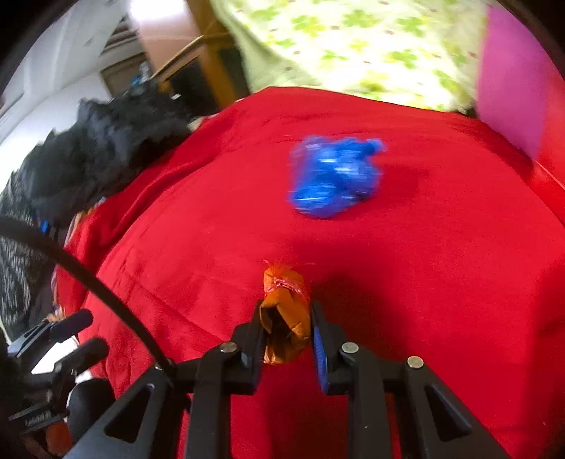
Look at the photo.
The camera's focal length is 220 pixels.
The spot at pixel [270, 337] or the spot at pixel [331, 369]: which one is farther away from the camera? The spot at pixel [270, 337]
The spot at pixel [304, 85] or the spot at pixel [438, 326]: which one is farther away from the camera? The spot at pixel [304, 85]
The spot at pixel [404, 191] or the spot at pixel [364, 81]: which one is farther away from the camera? The spot at pixel [364, 81]
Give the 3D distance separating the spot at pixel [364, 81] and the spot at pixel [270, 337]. Approximately 73.7 cm
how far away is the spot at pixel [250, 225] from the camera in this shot Approximately 24.9 cm
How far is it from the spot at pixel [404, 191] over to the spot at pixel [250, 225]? Approximately 17.9 cm
